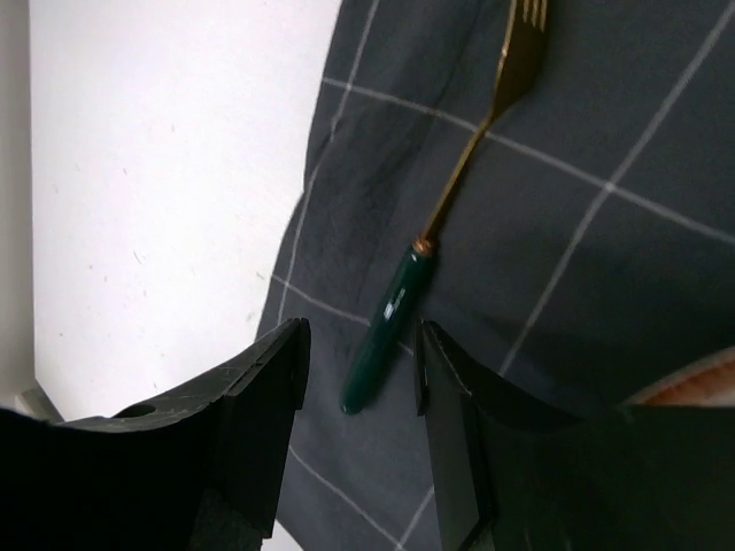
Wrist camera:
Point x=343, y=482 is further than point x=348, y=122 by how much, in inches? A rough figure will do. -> 2 inches.
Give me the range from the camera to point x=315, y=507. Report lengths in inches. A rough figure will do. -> 9 inches.
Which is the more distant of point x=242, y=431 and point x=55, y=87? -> Point x=55, y=87.
